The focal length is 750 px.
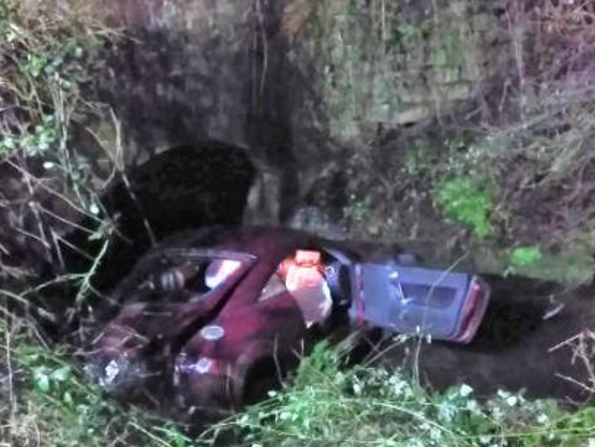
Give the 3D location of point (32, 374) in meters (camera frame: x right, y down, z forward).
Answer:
(-1.08, 0.62, 3.04)

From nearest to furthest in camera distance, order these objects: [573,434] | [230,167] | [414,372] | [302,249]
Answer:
[573,434]
[414,372]
[302,249]
[230,167]

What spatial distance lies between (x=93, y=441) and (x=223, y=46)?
3.99 meters

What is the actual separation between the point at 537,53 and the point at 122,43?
315cm

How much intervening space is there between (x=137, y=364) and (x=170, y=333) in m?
0.38

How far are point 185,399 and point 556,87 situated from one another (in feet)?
11.5

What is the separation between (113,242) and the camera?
213 inches

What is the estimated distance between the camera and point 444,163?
22.9 ft

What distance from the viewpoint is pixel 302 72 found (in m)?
6.76

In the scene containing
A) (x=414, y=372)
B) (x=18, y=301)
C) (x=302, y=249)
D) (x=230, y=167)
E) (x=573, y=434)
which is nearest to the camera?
(x=573, y=434)

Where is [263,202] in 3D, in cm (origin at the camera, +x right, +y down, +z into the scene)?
(-33, -19, 718)

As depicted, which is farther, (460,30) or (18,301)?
(460,30)

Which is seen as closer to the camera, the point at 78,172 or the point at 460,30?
the point at 78,172

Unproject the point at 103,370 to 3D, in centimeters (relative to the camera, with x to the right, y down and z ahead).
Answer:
(-108, 81, 413)

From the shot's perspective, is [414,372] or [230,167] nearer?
[414,372]

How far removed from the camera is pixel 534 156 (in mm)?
6040

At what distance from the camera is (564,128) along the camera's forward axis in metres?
5.64

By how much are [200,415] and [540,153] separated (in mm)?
3374

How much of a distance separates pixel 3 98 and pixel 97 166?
3.88ft

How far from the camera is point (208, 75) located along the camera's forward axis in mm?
6142

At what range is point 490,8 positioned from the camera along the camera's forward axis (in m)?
6.13

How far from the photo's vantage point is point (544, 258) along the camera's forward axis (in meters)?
6.41

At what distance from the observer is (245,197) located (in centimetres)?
707
